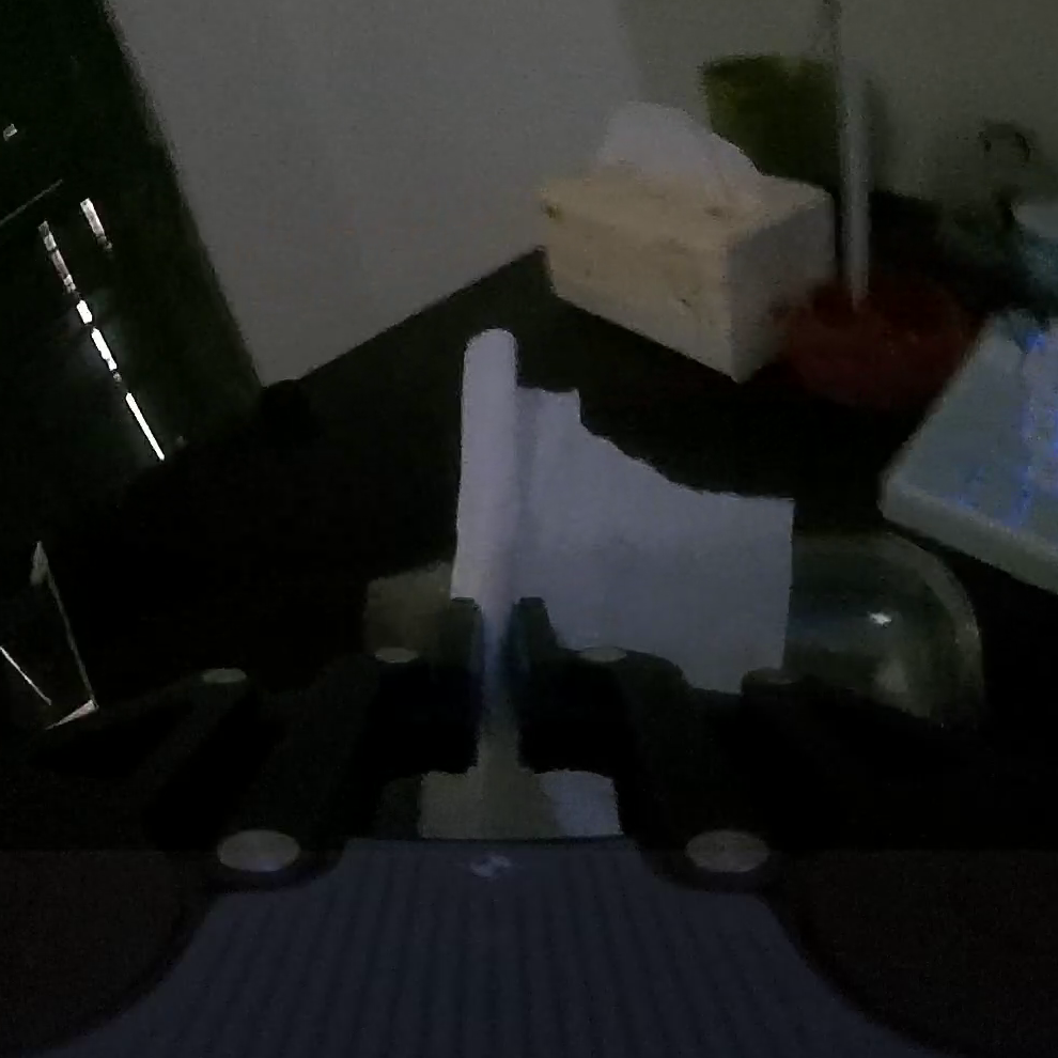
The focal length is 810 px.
<question>Someone facing the camera is told to glance toward the pale tissue box at (702, 275). With 12 o'clock straight ahead, should they glance nearer 3 o'clock or 9 o'clock?</question>
<answer>9 o'clock.</answer>
<question>Is the pale tissue box at (702, 275) neither left of the centre nor in the exact middle of the photo?</question>
<answer>Yes.</answer>
